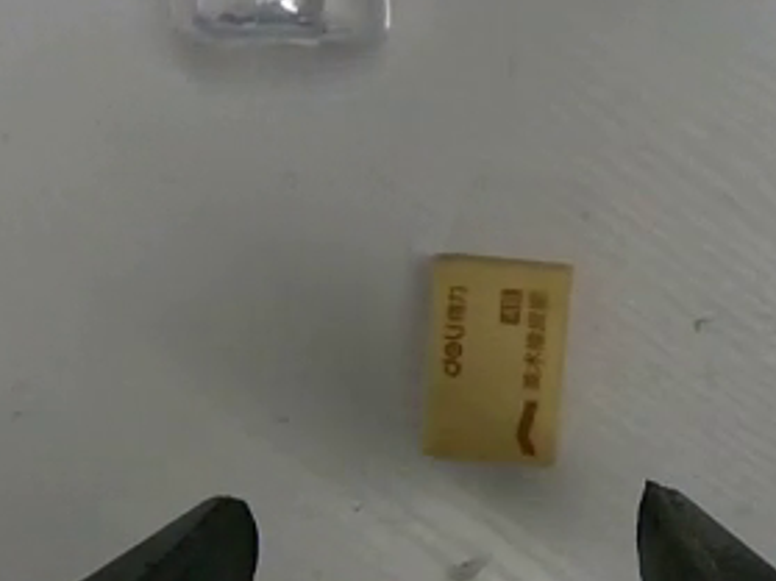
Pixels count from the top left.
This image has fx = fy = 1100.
true width of the tiny tan block near (499, 312):
2.1cm
estimated depth of the tiny tan block near (499, 312):
17.4cm
the tiny tan block near (499, 312) length estimate:
3.2cm
